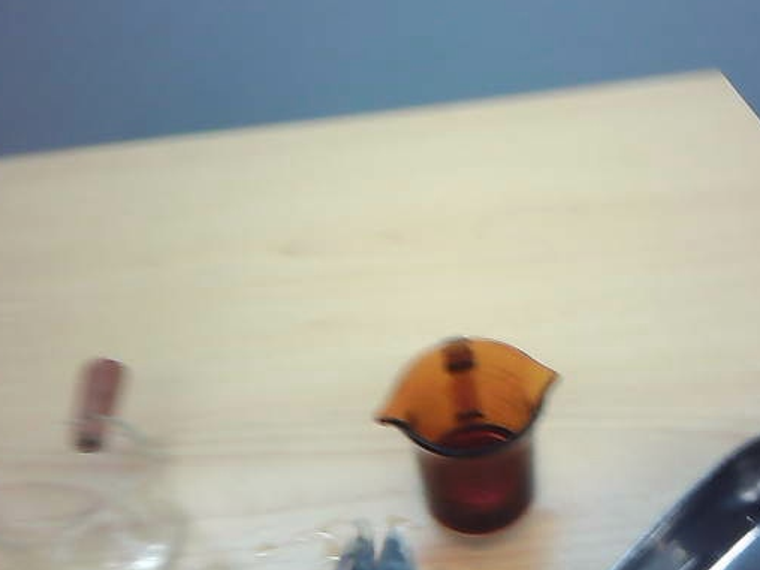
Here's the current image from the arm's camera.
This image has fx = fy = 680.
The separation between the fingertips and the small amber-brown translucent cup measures 20.3 centimetres.
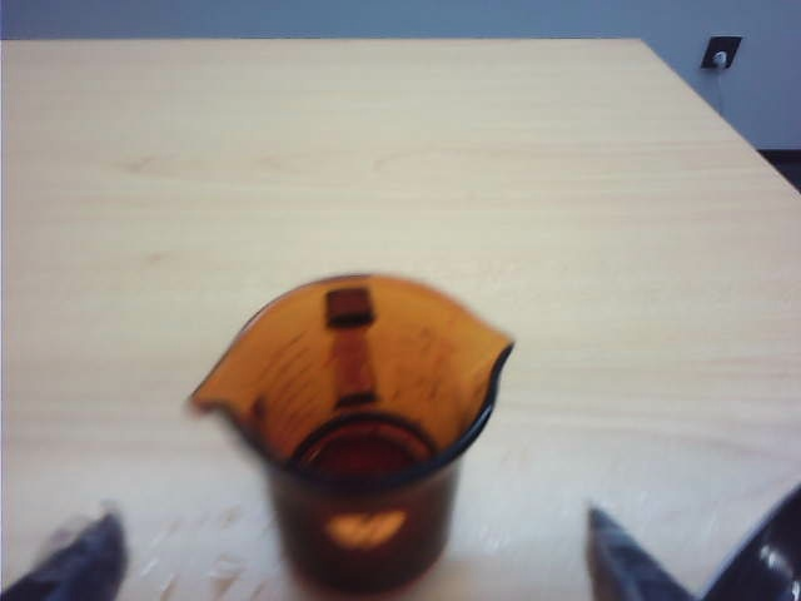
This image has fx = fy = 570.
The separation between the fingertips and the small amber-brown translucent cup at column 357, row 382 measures 6.8 centimetres.
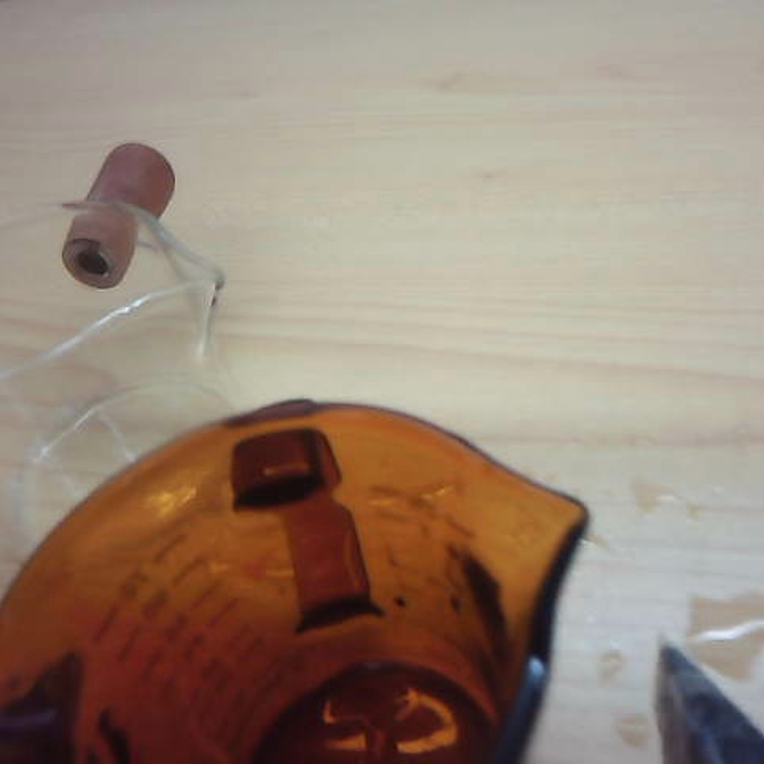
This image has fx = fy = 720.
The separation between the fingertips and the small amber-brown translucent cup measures 2.5 centimetres.
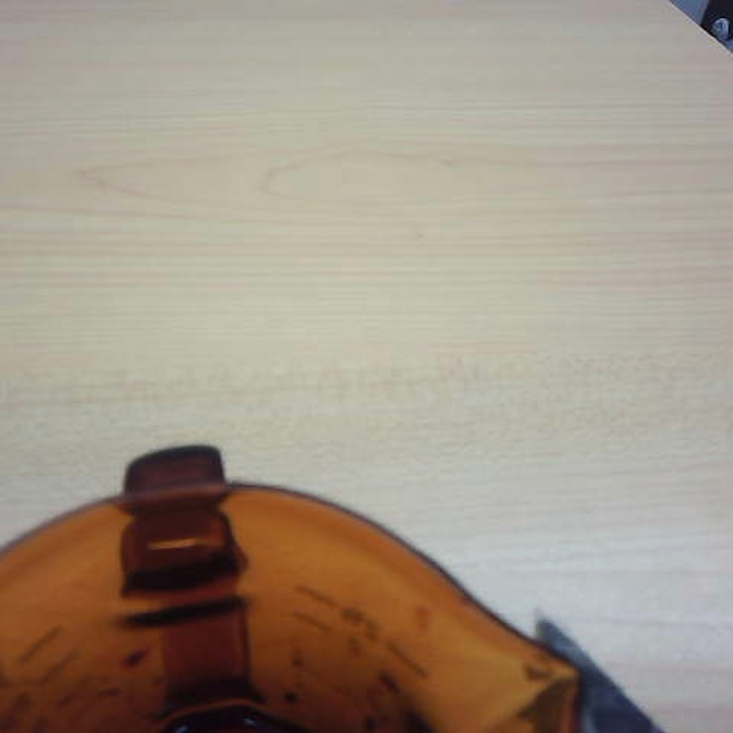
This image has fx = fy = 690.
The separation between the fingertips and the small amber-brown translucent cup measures 2.1 centimetres.
